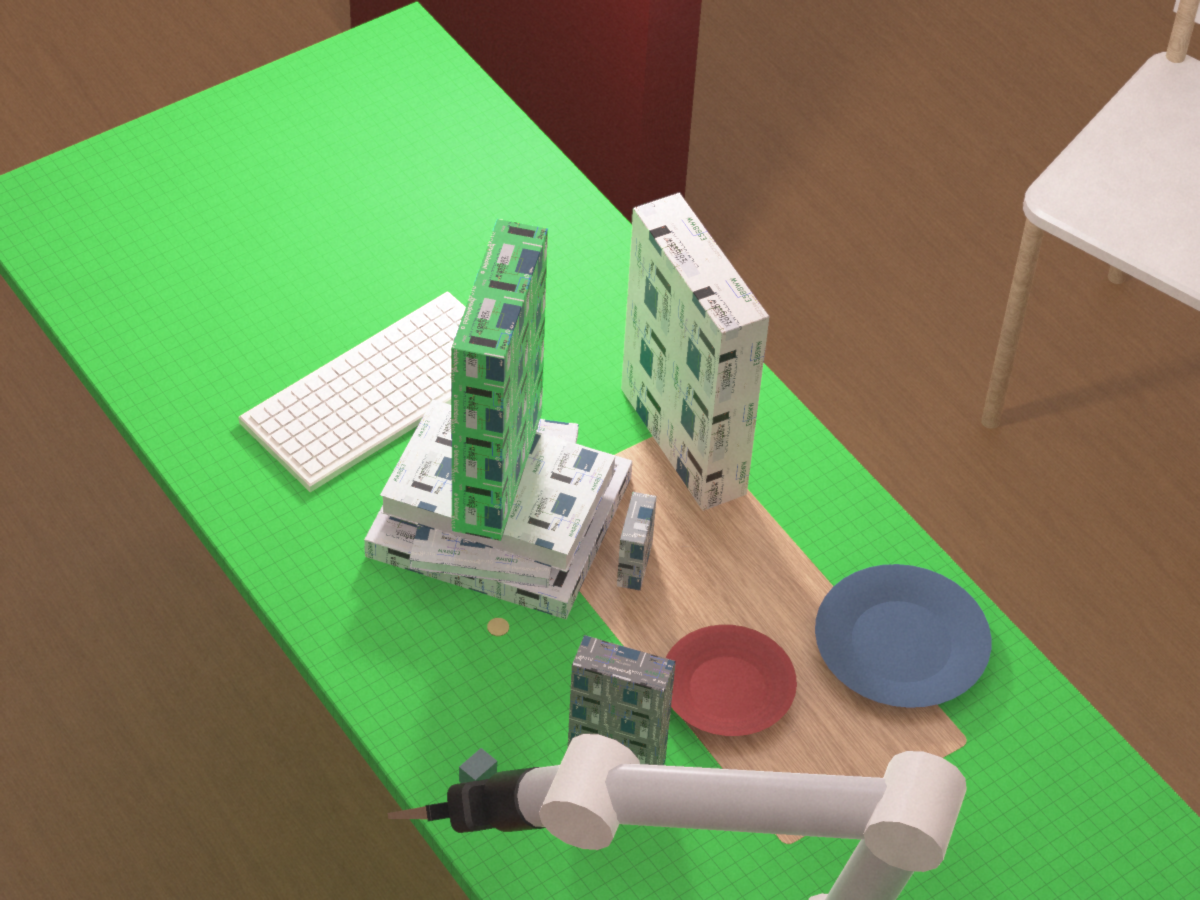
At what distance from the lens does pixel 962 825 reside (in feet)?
8.97

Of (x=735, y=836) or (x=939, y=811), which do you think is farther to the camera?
(x=735, y=836)

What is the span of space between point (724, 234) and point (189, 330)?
1.36 meters

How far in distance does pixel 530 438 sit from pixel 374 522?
190mm

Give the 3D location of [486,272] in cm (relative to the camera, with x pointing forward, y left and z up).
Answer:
(269.6, 11.3, 17.6)

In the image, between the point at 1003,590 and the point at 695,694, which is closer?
the point at 695,694

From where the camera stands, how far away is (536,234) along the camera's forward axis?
2.73m

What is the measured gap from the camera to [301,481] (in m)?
2.98

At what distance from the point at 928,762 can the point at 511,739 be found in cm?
62.0

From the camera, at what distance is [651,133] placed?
3.76 m

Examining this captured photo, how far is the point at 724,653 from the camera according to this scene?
9.352 ft

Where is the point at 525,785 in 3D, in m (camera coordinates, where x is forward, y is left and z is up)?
(2.415, 0.066, -0.298)

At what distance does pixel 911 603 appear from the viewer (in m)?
2.90

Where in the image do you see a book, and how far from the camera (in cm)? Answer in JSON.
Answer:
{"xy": [539, 503], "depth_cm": 287.8}

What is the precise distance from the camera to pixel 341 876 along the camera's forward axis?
351.7 centimetres

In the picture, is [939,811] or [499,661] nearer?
[939,811]

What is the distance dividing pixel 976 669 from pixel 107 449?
159.6 centimetres

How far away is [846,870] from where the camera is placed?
2376mm

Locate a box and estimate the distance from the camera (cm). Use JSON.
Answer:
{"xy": [692, 350], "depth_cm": 284.8}
